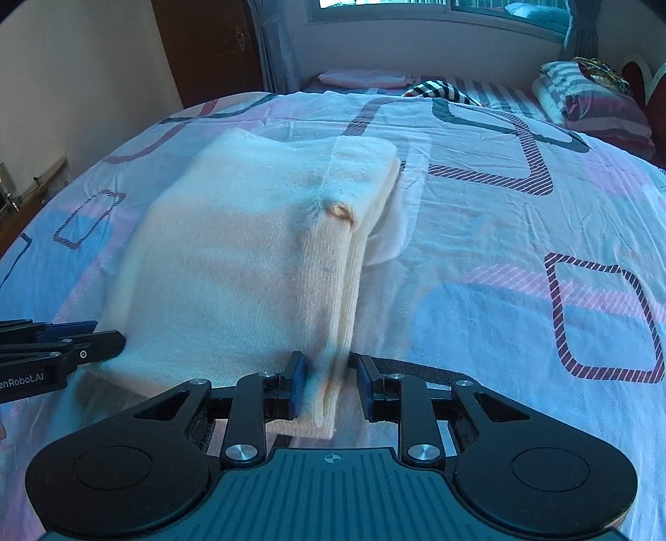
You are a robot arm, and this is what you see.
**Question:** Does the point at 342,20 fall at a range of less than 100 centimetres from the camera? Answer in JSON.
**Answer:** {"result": false}

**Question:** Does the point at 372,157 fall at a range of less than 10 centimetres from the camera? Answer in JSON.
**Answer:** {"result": false}

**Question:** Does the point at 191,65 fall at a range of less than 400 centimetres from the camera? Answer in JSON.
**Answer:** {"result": true}

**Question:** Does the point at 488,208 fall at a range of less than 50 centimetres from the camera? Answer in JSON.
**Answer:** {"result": true}

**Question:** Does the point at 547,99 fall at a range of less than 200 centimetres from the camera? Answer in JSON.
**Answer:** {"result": true}

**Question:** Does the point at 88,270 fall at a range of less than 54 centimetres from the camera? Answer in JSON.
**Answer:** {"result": true}

